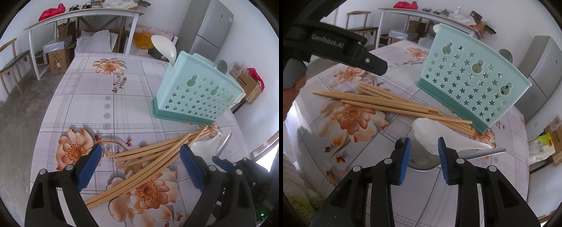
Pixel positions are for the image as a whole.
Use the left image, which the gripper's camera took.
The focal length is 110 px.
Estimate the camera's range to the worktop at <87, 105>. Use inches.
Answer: About 7.9 in
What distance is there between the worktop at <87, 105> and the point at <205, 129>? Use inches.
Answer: About 11.3 in
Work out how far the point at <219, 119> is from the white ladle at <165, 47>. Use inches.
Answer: About 11.7 in
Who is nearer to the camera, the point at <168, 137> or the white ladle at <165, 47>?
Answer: The white ladle at <165, 47>
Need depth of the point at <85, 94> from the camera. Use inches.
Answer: About 8.4 in
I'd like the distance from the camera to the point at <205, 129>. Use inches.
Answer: About 9.4 in
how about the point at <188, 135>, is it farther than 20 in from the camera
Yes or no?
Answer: No
